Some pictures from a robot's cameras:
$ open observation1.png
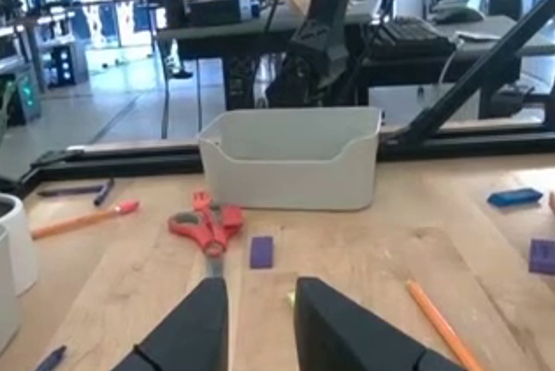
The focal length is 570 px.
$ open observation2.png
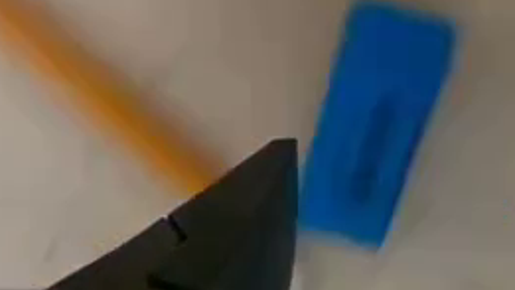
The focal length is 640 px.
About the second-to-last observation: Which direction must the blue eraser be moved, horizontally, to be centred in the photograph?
left
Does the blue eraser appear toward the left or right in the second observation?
right
